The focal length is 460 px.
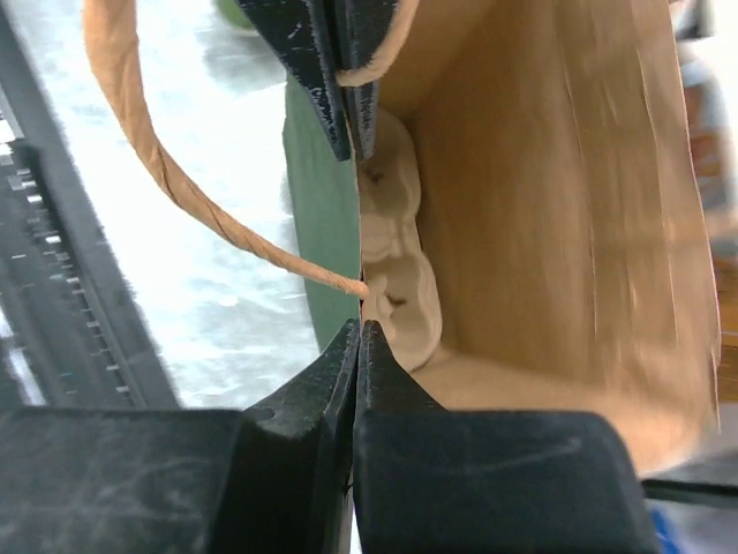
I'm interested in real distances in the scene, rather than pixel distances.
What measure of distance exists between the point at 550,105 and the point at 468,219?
0.108 meters

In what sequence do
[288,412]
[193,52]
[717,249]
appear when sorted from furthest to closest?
[717,249]
[193,52]
[288,412]

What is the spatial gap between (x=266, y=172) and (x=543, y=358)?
0.303 metres

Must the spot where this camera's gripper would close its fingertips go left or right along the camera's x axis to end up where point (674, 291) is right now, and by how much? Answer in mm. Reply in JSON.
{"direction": "right", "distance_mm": 119}

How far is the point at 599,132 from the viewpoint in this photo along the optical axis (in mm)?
199

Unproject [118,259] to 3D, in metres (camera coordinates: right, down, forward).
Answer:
(-0.231, -0.014, 0.400)

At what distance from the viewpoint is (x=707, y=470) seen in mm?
493

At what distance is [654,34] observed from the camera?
0.167 meters

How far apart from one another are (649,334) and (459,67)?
193 mm

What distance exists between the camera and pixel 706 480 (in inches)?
19.43

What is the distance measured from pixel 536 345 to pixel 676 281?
0.098m

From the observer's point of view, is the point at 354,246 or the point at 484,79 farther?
the point at 484,79

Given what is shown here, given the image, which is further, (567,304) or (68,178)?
(68,178)

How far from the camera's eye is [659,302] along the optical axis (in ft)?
0.584

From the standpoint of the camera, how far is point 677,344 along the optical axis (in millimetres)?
173

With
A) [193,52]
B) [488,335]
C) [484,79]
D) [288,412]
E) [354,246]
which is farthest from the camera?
[193,52]

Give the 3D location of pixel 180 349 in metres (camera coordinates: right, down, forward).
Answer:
(-0.178, 0.067, 0.408)

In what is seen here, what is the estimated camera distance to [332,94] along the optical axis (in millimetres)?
121

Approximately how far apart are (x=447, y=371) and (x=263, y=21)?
0.904ft

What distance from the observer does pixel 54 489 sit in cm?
3.1

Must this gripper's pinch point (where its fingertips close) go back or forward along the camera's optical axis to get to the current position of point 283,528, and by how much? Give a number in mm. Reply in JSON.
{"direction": "back", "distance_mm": 100}

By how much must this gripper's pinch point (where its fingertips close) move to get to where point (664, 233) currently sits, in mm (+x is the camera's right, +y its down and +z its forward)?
(116, -34, 24)

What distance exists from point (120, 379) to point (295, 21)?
1.292 ft

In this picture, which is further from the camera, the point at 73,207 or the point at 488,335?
the point at 73,207

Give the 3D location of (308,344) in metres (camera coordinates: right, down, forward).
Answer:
(-0.066, 0.067, 0.432)

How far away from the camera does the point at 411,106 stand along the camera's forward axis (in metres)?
0.356

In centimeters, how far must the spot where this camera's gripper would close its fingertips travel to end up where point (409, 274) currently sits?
22.9
